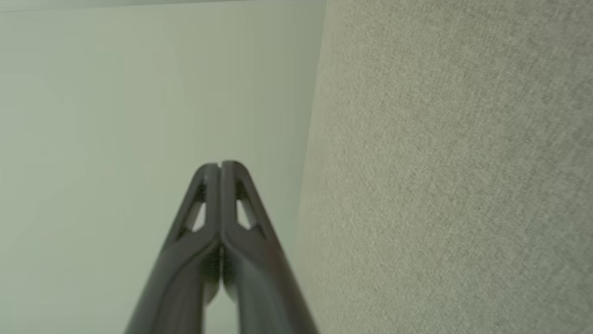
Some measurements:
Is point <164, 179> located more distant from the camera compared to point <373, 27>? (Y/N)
Y.

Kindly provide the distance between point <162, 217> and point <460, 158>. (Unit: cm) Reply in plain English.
I get 78.8 centimetres.

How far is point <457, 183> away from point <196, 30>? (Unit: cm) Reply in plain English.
I get 57.8 centimetres.

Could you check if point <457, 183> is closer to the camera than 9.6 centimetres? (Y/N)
N.

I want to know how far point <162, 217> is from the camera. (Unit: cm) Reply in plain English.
91.1 centimetres from the camera.

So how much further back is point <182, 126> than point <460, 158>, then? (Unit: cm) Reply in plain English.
Roughly 57.2 centimetres.

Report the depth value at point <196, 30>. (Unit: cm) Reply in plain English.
69.5 centimetres.

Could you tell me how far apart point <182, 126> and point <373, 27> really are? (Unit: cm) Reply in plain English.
roughly 56.8 centimetres

